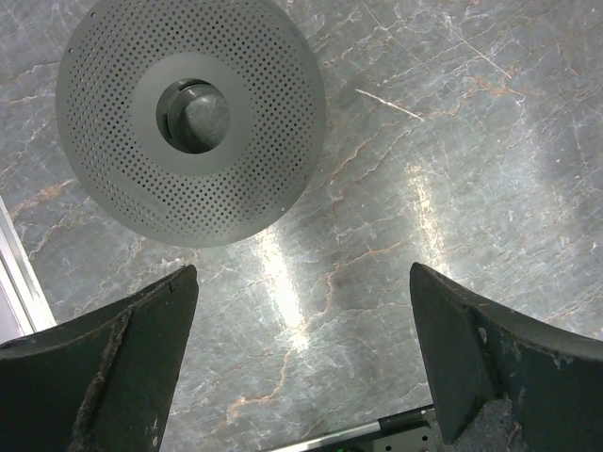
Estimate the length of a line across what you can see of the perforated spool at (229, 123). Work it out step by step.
Real size ≈ 19.7 cm
Edge pixels: (58, 123), (324, 123)
Size in pixels = 324 - 58 = 266 px
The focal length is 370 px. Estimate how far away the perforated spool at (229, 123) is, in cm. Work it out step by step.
Depth = focal length × real size / size in pixels = 370 × 19.7 / 266 = 27.4 cm
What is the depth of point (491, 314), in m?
0.093
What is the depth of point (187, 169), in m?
0.279
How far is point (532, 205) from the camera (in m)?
0.359
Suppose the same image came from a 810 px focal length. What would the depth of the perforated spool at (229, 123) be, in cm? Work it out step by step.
Depth = focal length × real size / size in pixels = 810 × 19.7 / 266 = 60.0 cm
